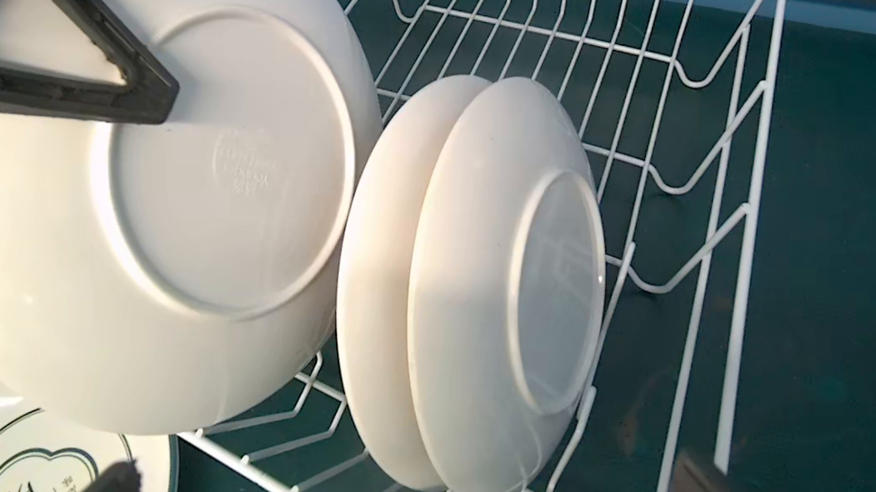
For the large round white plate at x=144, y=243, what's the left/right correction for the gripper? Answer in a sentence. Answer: The left-right offset of the large round white plate at x=144, y=243 with respect to the end effector is 80 millimeters left.
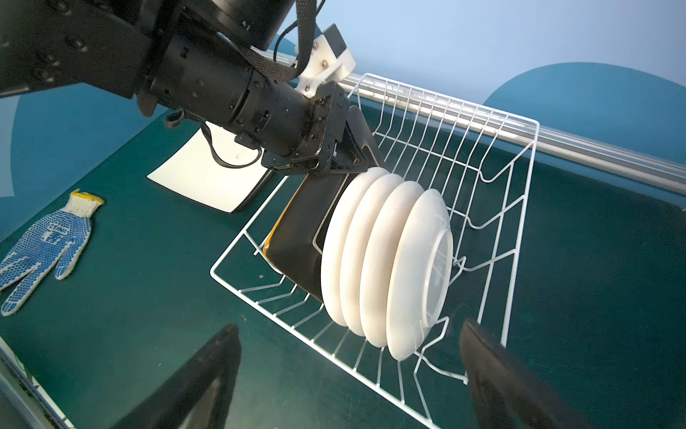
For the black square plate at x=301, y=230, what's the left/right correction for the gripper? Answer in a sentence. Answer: The left-right offset of the black square plate at x=301, y=230 with respect to the end effector is 40 millimeters left.
